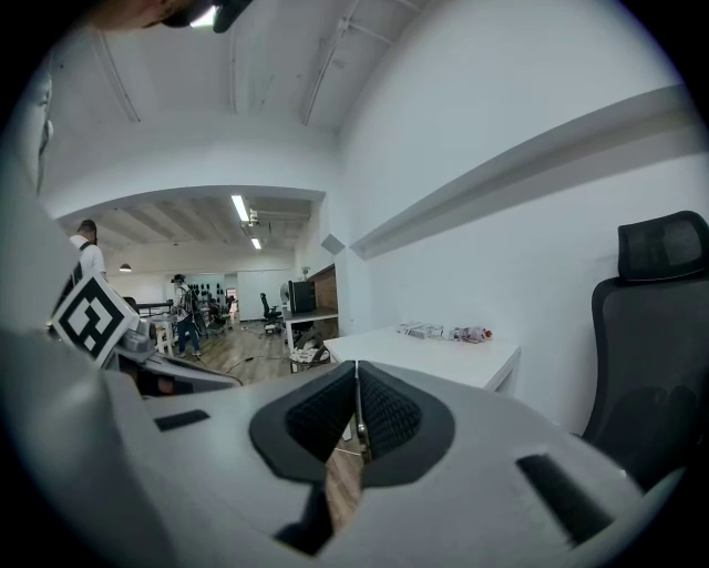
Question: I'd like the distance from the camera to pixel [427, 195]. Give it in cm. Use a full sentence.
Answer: The camera sees pixel [427, 195] at a depth of 74.9cm.

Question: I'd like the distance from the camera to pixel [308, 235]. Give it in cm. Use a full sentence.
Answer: The camera sees pixel [308, 235] at a depth of 380.2cm.

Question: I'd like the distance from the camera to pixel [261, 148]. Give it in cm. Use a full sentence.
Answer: The camera sees pixel [261, 148] at a depth of 143.5cm.

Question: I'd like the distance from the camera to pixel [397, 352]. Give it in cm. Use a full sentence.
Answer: The camera sees pixel [397, 352] at a depth of 69.5cm.

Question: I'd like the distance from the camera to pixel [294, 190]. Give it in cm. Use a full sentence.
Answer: The camera sees pixel [294, 190] at a depth of 161.3cm.

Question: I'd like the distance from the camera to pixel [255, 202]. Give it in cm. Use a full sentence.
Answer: The camera sees pixel [255, 202] at a depth of 325.5cm.

